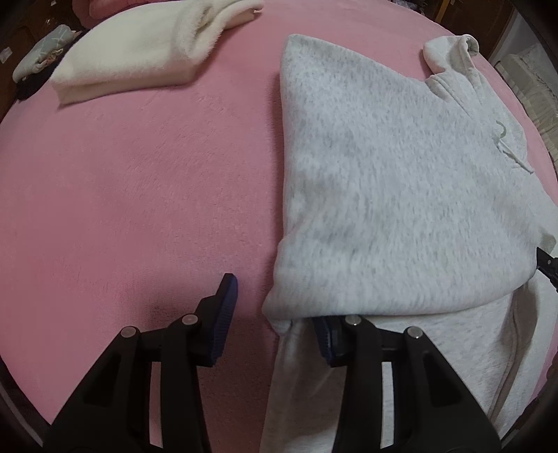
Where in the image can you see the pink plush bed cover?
(139, 192)

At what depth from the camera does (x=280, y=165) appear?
151 millimetres

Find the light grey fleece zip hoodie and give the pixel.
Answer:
[400,181]
